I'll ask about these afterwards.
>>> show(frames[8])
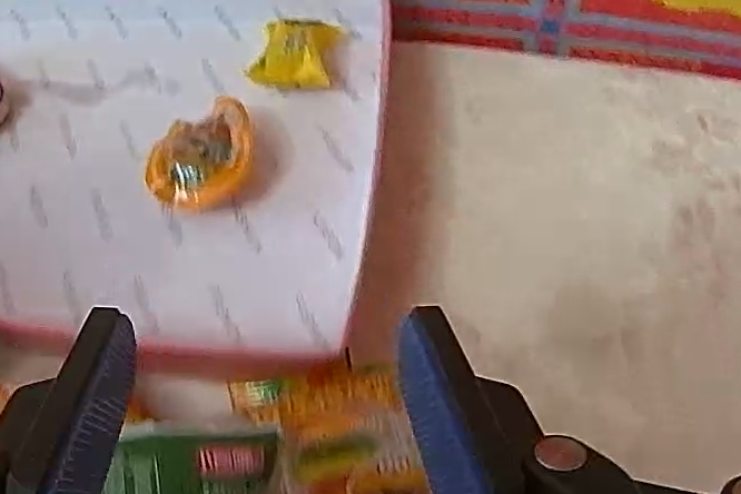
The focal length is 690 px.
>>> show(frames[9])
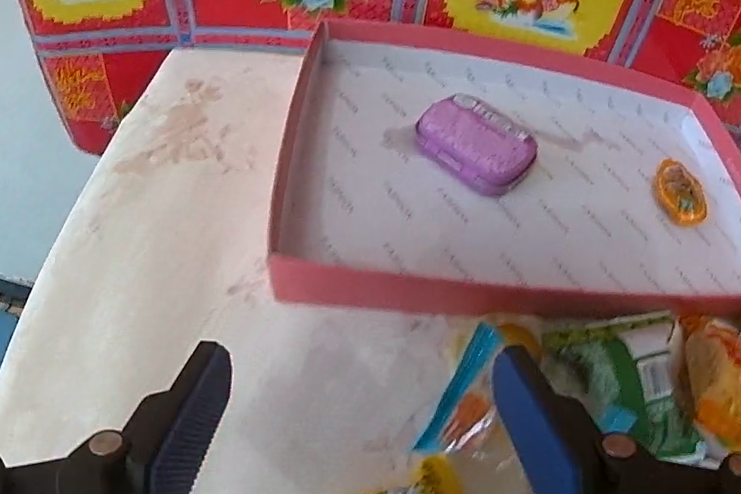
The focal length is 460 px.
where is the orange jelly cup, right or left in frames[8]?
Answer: left
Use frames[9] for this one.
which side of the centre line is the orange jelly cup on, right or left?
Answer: right
